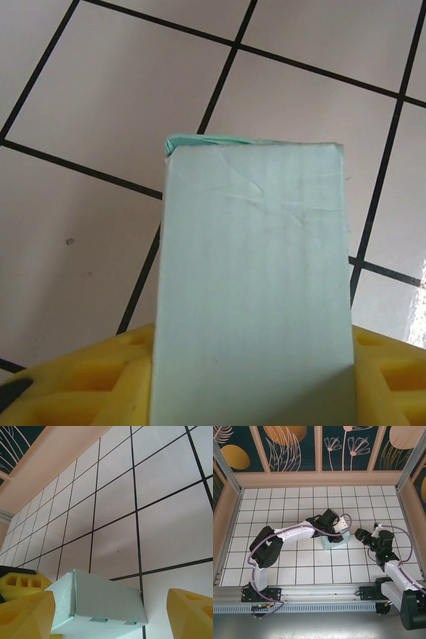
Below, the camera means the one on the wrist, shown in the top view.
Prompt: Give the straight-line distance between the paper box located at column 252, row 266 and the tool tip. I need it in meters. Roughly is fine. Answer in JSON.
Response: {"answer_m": 0.03}

